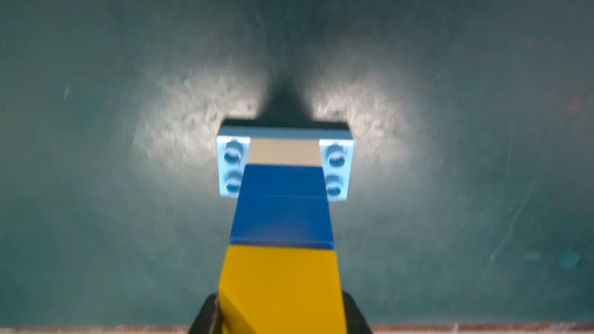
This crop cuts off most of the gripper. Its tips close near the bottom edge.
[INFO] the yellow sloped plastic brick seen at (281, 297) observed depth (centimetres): 9
